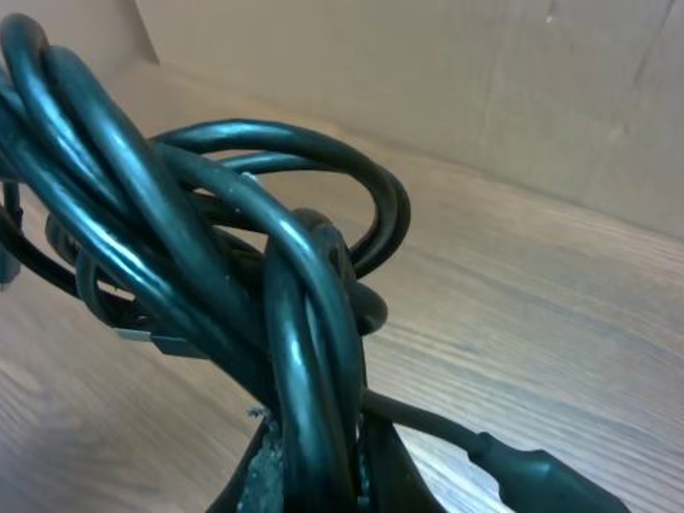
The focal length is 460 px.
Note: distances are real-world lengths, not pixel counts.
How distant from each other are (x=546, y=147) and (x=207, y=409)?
19.70 inches

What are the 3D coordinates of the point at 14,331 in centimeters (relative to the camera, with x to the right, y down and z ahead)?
(-39.9, 9.1, 56.0)

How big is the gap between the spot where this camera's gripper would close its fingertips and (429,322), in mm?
435

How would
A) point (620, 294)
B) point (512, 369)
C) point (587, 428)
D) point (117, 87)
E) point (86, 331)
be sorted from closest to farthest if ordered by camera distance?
point (587, 428) → point (512, 369) → point (620, 294) → point (86, 331) → point (117, 87)

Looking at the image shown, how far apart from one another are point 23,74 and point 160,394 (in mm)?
481

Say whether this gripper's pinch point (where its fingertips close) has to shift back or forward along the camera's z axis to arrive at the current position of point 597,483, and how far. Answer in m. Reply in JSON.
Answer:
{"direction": "forward", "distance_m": 0.310}

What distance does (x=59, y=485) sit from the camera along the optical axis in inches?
17.55

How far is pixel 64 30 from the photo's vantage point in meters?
0.82

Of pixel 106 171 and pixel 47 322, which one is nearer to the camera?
pixel 106 171

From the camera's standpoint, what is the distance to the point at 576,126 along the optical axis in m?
0.53

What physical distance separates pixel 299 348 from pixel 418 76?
0.60 meters

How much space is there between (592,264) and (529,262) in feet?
0.23

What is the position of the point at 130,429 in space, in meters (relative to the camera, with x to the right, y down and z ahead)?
(-0.218, 0.178, 0.473)

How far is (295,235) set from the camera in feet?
0.23

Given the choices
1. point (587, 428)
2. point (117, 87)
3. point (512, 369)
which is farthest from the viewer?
point (117, 87)

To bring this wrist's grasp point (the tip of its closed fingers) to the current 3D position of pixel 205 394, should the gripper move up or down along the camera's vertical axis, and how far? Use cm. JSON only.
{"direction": "down", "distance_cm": 11.1}

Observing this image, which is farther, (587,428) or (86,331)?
(86,331)

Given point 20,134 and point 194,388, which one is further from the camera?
point 194,388

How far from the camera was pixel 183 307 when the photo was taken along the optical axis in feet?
0.24

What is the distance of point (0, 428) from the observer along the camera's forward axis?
0.49m

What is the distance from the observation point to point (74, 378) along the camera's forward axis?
1.687 ft

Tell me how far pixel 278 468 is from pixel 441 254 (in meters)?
0.52

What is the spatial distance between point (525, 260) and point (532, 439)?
212 millimetres

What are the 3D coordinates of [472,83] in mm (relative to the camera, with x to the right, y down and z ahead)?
(161, -214, 569)

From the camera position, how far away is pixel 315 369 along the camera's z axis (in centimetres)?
6.7

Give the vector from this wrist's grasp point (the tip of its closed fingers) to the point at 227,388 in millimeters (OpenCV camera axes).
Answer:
(-122, 106, 396)

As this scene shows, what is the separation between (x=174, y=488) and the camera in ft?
1.43
